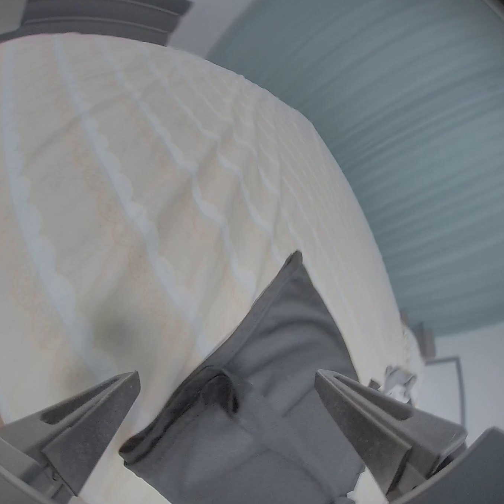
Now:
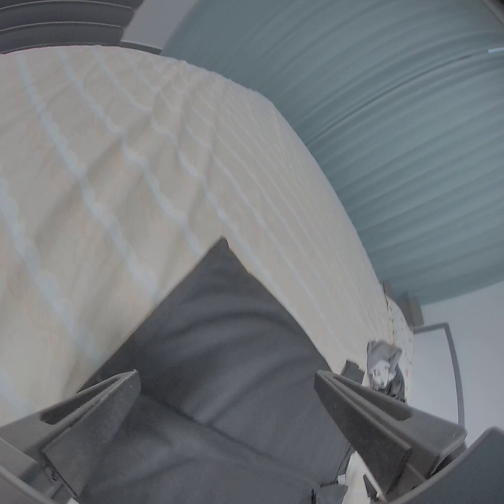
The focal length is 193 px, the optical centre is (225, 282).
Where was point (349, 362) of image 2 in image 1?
[372, 381]
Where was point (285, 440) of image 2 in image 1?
[326, 442]
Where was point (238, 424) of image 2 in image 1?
[299, 421]
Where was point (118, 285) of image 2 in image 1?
[225, 282]
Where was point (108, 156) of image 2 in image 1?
[208, 158]
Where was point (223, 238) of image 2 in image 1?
[298, 251]
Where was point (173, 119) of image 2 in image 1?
[250, 134]
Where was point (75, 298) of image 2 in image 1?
[190, 289]
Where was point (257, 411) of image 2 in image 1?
[312, 410]
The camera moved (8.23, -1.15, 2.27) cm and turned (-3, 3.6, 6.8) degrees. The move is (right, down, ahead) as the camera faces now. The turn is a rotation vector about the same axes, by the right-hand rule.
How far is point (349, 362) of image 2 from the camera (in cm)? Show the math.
In image 1: (372, 381)
Lens distortion: too large to triangulate
Depth ≈ 41.3 cm
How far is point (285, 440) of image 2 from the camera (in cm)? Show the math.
In image 1: (326, 442)
Lens distortion: too large to triangulate
Depth ≈ 22.5 cm
